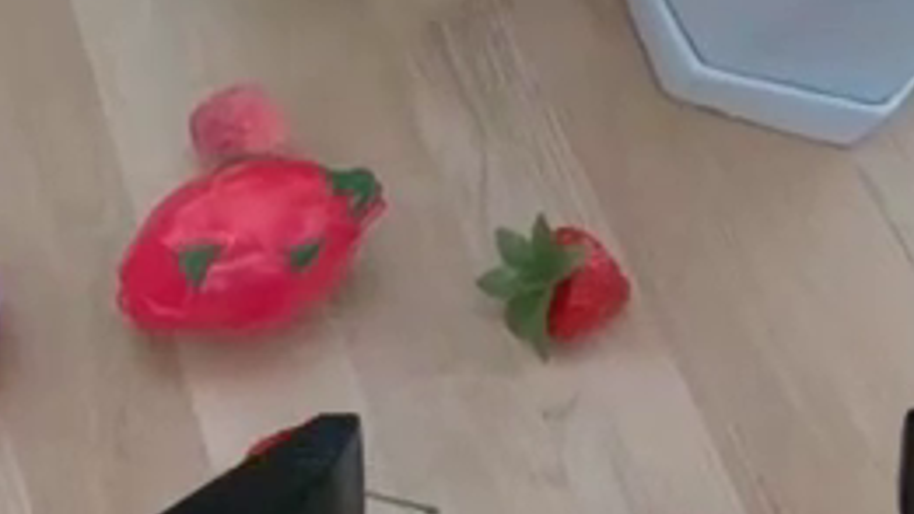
1. Is the width of the large red fruit located at [246, 243] over 30 millimeters?
a: No
b: Yes
b
2. To place the large red fruit located at [246, 243] at the horizontal centre of the image, should we move it left or right?
a: left
b: right
b
